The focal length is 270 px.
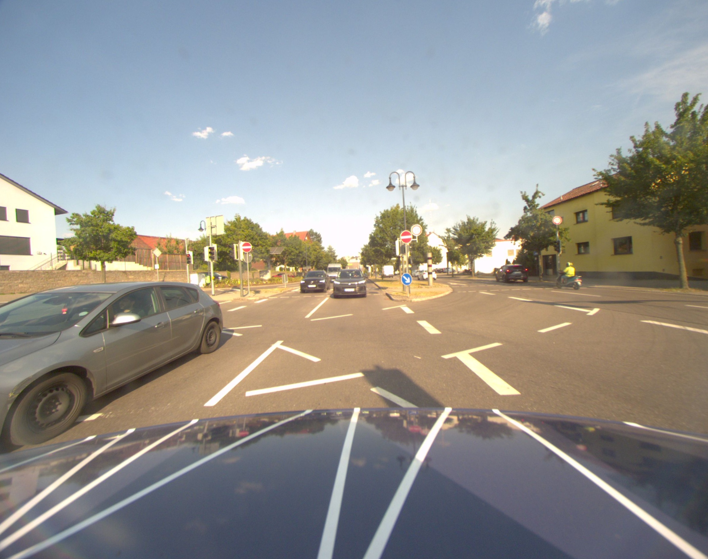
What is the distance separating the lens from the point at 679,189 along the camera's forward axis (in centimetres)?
1160

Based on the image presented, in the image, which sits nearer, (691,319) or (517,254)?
(691,319)

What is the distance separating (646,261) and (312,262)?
52.8 metres

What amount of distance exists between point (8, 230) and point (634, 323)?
4650 centimetres

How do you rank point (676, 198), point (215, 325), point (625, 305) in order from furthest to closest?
1. point (676, 198)
2. point (625, 305)
3. point (215, 325)

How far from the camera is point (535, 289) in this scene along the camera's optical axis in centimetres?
1791

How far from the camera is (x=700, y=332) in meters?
6.23

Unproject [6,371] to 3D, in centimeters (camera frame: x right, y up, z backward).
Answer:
(-314, -83, -249)

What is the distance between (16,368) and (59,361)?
0.90 ft

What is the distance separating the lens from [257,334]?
749cm

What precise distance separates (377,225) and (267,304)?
16.3 metres

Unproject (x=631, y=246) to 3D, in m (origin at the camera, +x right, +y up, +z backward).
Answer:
(22.06, 2.65, -21.14)

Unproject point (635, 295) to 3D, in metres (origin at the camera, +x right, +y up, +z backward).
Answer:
(13.87, -0.77, -13.15)

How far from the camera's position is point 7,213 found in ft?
88.2

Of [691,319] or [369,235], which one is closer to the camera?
[691,319]

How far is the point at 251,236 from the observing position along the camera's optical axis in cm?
3026

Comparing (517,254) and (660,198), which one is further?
(517,254)

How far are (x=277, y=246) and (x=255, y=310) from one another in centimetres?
3266

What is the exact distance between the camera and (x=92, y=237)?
20918 millimetres

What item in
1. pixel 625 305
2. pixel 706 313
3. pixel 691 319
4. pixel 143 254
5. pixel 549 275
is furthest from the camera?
pixel 143 254

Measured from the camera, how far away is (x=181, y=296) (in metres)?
4.90

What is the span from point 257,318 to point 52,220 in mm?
36489

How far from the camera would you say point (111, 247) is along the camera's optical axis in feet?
66.7
